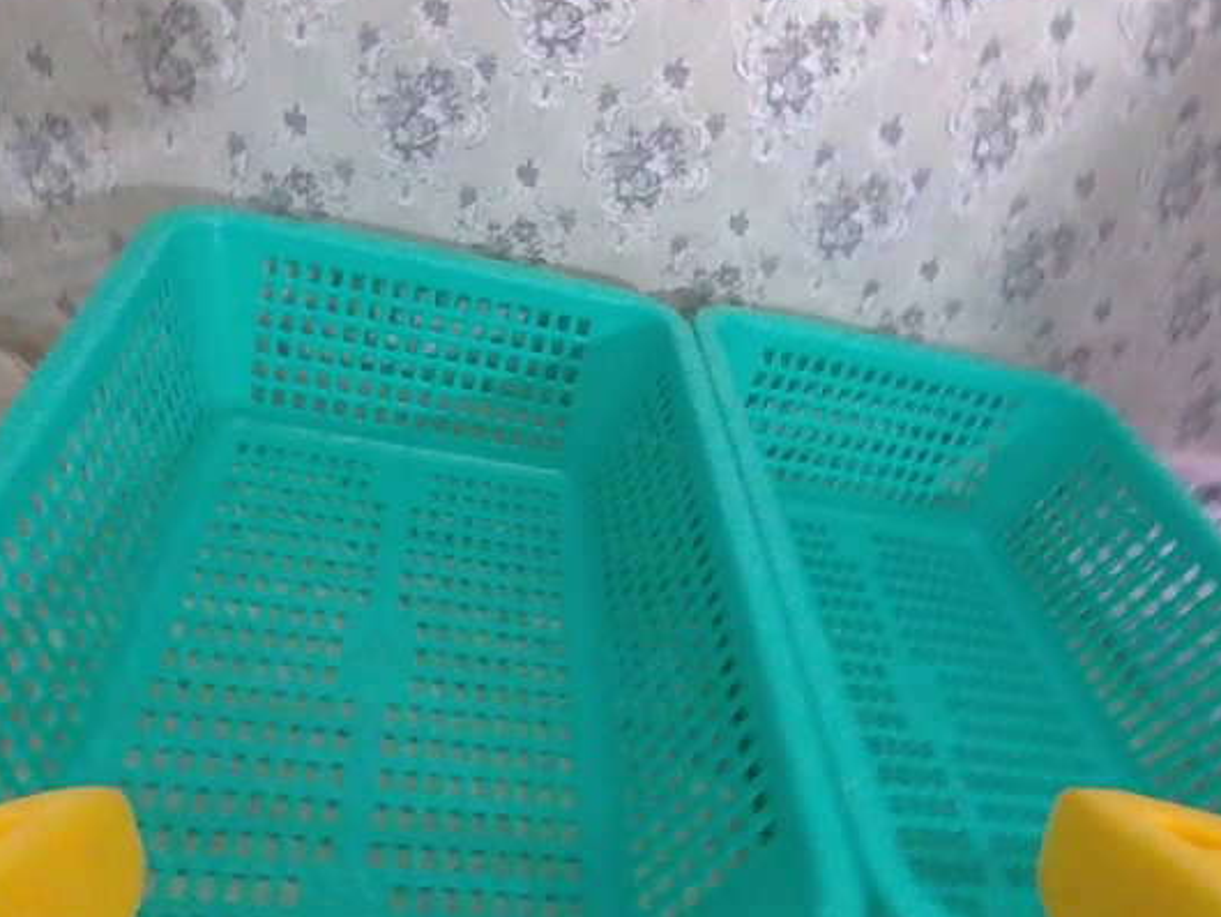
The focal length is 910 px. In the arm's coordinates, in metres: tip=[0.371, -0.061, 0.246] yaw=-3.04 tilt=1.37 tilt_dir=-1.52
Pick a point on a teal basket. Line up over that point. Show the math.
Teal basket: at (351, 547)
Going straight down, the gripper lands: below the image
Gap right in the image ~ -0.057 m
Gap up in the image ~ 0.276 m
Image right, in the arm's axes = (cos(yaw), sin(yaw)) = (cos(-3.04), sin(-3.04)) = (-0.995, -0.101)
Image up, in the arm's axes = (-sin(yaw), cos(yaw)) = (0.101, -0.995)
Move = gap right * image right + gap up * image up = -0.057 * (-0.995, -0.101) + 0.276 * (0.101, -0.995) = (0.085, -0.269) m
Target = tip + move = (0.371, -0.061) + (0.085, -0.269) = (0.456, -0.330) m
Distance to move = sqrt(0.085**2 + (-0.269)**2) = 0.282 m
Already lined up (within 0.02 m)? 0.282 >= 0.02, so no
